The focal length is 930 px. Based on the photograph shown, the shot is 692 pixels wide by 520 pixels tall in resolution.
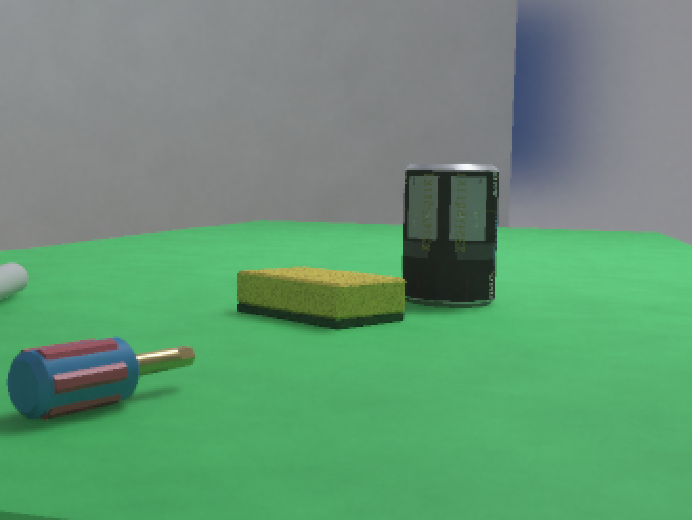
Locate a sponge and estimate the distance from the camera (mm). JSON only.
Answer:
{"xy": [322, 297], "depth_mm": 607}

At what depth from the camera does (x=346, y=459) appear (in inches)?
12.55

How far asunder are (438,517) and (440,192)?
469mm

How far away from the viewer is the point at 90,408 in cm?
36.7

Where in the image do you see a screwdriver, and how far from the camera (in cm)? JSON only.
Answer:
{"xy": [83, 375], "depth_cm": 35.5}

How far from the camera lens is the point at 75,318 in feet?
2.018

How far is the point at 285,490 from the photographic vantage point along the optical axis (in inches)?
11.22

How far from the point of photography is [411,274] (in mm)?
737

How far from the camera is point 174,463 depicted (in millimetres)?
307

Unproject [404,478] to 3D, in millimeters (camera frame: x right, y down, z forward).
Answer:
(18, 70, 301)

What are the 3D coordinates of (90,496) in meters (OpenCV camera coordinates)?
(-0.075, 0.070, 0.273)

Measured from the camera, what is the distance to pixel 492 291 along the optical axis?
74.1 cm

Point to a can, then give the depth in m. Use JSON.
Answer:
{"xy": [450, 234], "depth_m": 0.718}

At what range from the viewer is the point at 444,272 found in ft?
2.366
